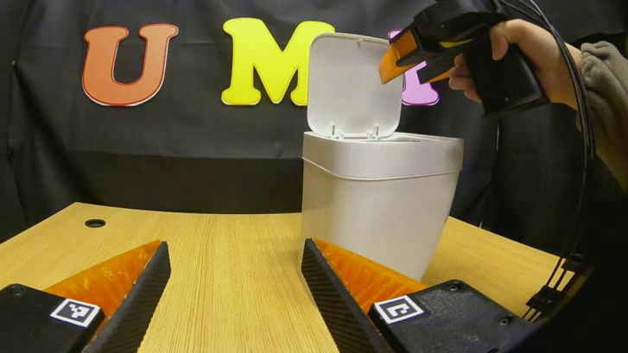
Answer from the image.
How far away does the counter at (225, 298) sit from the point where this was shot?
Around 34.9 cm.
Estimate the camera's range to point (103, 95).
Around 53.7 cm.
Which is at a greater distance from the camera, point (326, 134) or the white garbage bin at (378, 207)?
Point (326, 134).
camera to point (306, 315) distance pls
Around 33.7 cm.
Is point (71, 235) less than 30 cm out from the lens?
No.
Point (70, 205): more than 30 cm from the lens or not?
Yes.
